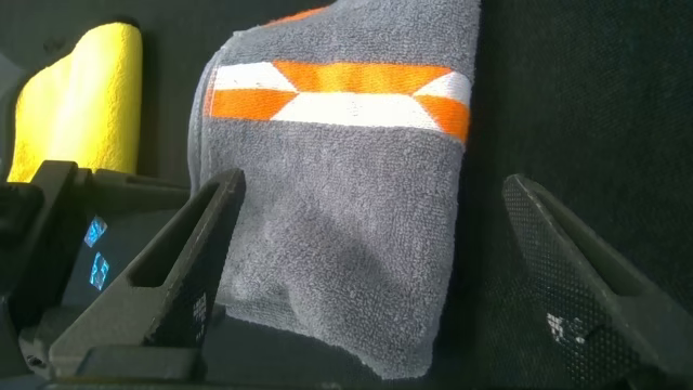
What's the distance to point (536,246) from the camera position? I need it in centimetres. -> 10.3
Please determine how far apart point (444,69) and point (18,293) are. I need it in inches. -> 8.4
